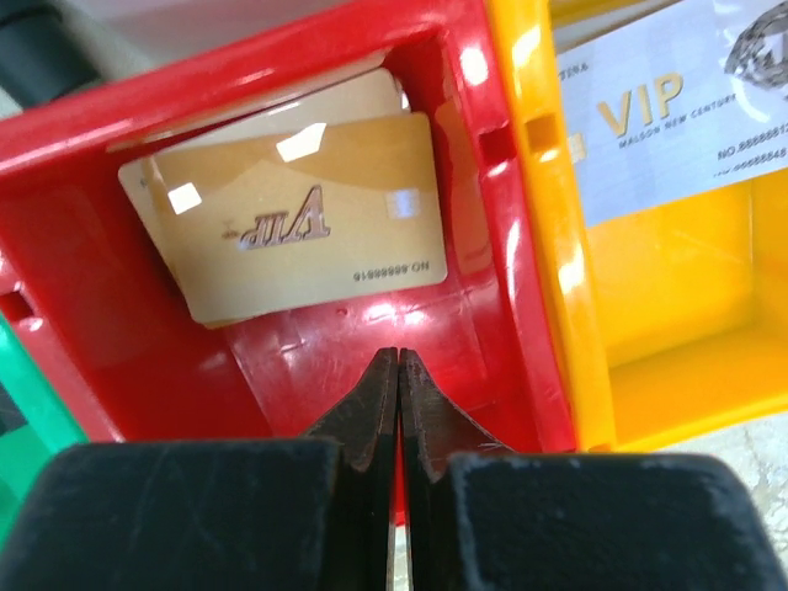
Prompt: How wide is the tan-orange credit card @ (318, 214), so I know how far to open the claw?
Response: Around 5 cm, I'd say.

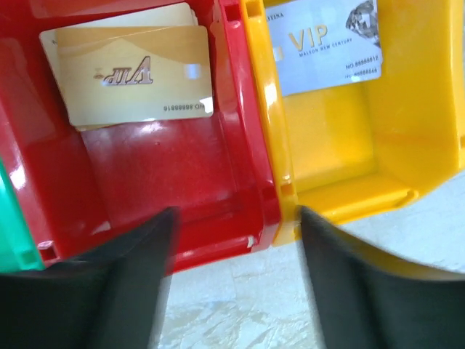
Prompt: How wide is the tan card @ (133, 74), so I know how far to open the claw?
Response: Around 5 cm, I'd say.

